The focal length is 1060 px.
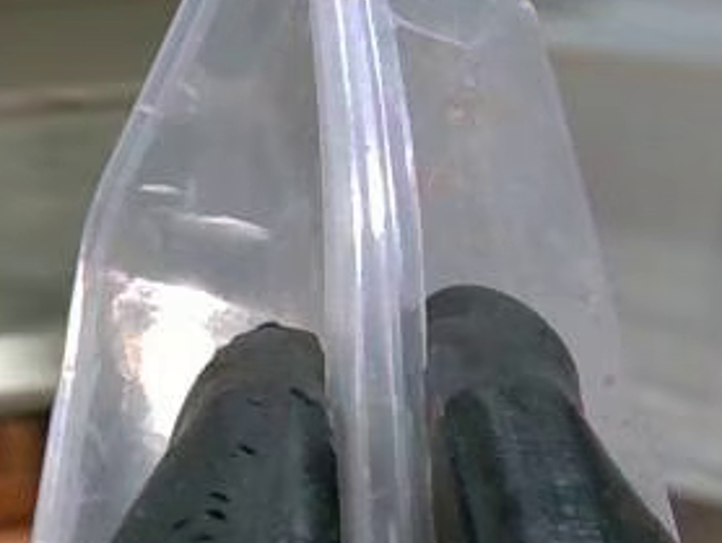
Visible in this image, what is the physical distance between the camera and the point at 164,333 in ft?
0.521

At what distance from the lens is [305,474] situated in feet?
0.221

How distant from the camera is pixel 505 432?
0.226ft

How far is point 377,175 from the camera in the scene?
9.0 cm

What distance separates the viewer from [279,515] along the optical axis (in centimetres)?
6.3

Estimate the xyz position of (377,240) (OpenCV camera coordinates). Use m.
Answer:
(0.001, -0.002, 0.086)

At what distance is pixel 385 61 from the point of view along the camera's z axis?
10.1cm

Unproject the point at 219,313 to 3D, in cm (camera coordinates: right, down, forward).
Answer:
(-2.1, 0.6, 15.5)

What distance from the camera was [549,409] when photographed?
71 millimetres

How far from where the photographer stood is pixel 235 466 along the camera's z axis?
0.067 m

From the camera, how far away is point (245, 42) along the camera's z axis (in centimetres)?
14.7

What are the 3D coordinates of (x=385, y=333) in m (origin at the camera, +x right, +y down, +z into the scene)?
(0.002, 0.005, 0.080)
